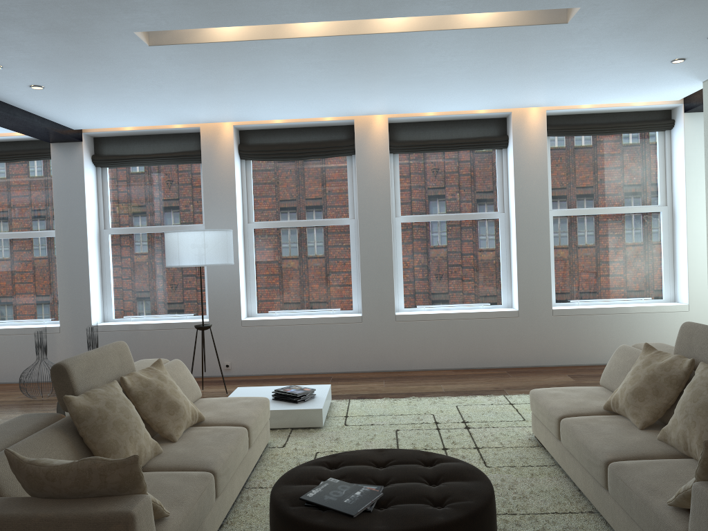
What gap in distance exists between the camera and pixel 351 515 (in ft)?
8.28

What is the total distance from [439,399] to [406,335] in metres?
1.57

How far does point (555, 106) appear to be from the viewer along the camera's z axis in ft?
22.7

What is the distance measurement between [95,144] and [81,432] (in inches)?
221

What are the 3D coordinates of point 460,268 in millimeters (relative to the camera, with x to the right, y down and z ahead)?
(1308, 38, 7559)

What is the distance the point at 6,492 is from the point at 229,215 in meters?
5.18

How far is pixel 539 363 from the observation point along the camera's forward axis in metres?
7.22

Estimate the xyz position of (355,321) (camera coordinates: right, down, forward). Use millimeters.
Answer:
(21, 662, 7294)

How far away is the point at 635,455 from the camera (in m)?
3.05

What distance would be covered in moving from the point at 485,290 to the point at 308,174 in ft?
8.61

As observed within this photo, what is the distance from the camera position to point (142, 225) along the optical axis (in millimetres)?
7748

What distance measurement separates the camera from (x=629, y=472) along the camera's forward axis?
9.35ft

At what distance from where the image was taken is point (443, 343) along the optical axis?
7260mm

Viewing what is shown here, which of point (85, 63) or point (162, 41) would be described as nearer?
point (162, 41)

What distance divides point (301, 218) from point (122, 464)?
5.62 metres

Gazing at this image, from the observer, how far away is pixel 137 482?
7.38ft

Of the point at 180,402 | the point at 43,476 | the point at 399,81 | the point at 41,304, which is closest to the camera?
the point at 43,476

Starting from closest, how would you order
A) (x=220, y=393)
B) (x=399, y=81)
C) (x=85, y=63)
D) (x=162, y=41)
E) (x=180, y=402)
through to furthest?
1. (x=180, y=402)
2. (x=162, y=41)
3. (x=85, y=63)
4. (x=399, y=81)
5. (x=220, y=393)

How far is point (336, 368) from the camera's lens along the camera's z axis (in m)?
7.32

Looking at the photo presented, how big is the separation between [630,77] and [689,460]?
409 centimetres

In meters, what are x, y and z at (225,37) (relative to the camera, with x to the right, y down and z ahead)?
(-0.93, -1.64, 4.42)

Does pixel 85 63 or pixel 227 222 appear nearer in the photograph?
pixel 85 63

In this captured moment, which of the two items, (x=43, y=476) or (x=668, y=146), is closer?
(x=43, y=476)
